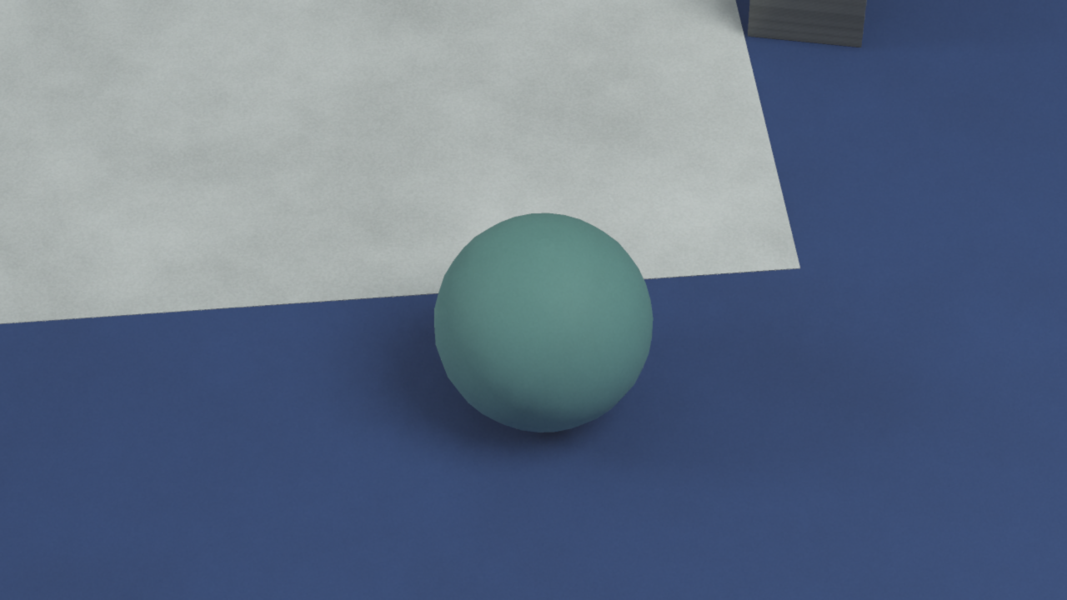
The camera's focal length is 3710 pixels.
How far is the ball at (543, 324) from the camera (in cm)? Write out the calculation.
Actual size ≈ 5.6 cm
Edge pixels: (543, 213), (543, 432)
Size in pixels = 432 − 213 = 219 px
Depth = focal length × actual size ÷ size in pixels = 3710 × 5.6 ÷ 219 = 94.9 cm
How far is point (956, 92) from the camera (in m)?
1.077
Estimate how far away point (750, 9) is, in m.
1.085
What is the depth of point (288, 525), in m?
0.951
